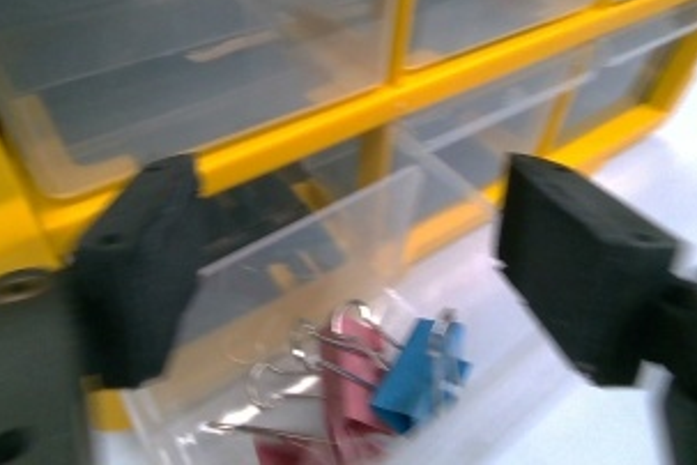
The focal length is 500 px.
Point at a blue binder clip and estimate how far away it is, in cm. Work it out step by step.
Position in the image: (419, 385)
Opposite edges: (400, 356), (457, 390)
Size in the image = sqrt((457 - 400)**2 + (390 - 356)**2) = 66 px
Real size ~ 2.3 cm
Depth = focal length * real size / size in the image = 500 * 2.3 / 66 = 17.4 cm
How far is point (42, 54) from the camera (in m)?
0.110
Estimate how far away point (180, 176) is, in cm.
9.4
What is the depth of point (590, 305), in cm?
7.6
